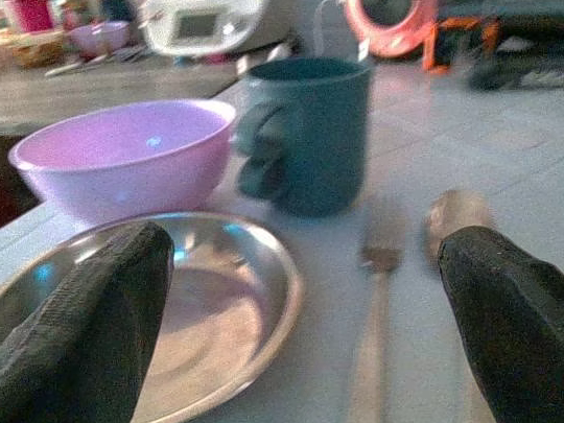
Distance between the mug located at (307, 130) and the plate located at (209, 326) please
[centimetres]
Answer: About 11.3 cm.
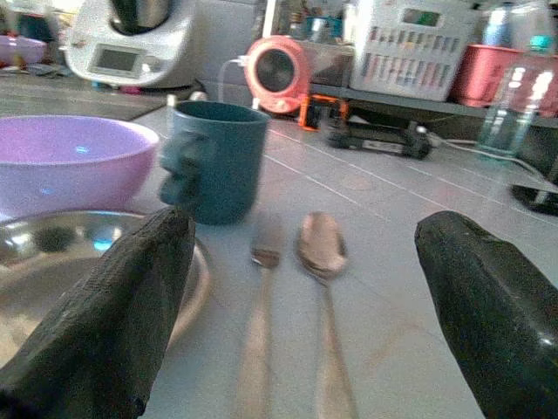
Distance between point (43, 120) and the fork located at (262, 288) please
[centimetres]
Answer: About 24.4 cm.
